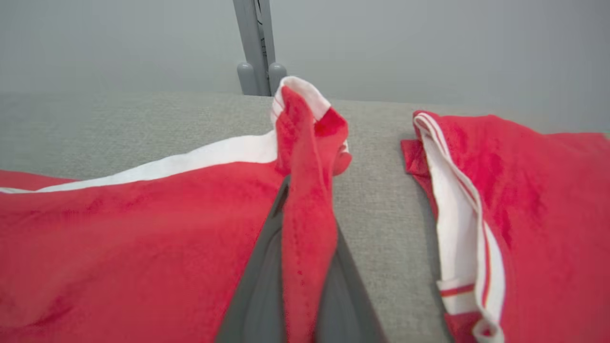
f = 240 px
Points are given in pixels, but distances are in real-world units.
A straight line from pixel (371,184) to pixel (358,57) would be 38.1 cm long.
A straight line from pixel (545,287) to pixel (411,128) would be 15.3 cm long.
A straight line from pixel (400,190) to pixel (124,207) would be 19.3 cm long.
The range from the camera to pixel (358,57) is 47.3 cm.
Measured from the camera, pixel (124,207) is 14.9 cm away.
